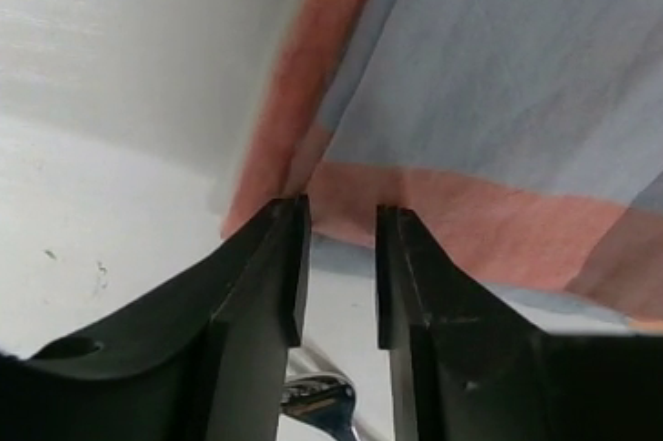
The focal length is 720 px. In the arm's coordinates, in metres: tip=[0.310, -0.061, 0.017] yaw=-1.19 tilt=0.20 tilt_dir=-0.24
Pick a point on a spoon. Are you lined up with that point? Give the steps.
Spoon: pixel (319, 401)
Spot straight below the gripper: (336, 215)
Error right in the image ≈ -0.007 m
Error up in the image ≈ -0.091 m
Image right, in the arm's axes = (cos(yaw), sin(yaw)) = (cos(-1.19), sin(-1.19)) = (0.372, -0.928)
Image up, in the arm's axes = (-sin(yaw), cos(yaw)) = (0.928, 0.372)
Move = error right × image right + error up × image up = -0.007 × (0.372, -0.928) + (-0.091) × (0.928, 0.372) = (-0.087, -0.027) m
Target = tip + move = (0.310, -0.061) + (-0.087, -0.027) = (0.223, -0.088) m
Distance to move = √((-0.087)² + (-0.027)²) = 0.091 m
Lined up (within 0.02 m)? 0.091 ≥ 0.02, so no
